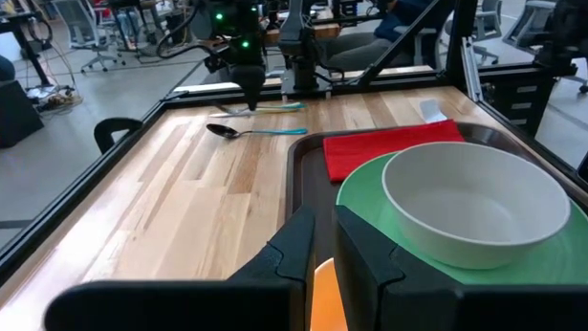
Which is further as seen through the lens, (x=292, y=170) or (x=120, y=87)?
(x=120, y=87)

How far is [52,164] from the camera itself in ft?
8.13

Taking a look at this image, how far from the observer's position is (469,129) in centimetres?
54.5

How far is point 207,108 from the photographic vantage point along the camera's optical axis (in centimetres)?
79.6

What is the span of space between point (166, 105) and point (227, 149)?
0.32m

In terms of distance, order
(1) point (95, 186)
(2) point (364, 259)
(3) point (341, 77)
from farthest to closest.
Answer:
(3) point (341, 77), (1) point (95, 186), (2) point (364, 259)

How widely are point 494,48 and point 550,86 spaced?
268.8 centimetres

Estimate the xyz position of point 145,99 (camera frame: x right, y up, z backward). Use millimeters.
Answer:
(-1686, 745, -3538)

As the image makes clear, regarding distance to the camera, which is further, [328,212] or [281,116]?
[281,116]

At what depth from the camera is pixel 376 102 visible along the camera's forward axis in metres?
0.72

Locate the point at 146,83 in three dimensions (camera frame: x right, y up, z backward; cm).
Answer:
(-193.4, 107.4, -408.4)

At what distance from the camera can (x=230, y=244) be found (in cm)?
39.0

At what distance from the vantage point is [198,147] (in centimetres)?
62.1

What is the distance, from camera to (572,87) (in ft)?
8.61

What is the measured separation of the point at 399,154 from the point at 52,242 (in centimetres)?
48.0

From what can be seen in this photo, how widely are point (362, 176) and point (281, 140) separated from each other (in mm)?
232

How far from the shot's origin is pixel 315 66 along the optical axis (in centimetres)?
75.9

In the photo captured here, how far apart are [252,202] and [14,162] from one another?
10.188ft

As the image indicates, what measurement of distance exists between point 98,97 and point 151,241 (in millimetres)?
4192

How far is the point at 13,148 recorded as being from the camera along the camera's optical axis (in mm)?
2805

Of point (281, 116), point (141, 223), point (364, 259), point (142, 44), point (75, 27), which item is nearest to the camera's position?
point (364, 259)

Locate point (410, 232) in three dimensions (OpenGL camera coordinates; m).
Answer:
(0.120, -0.070, -0.316)

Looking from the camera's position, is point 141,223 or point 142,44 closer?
point 141,223
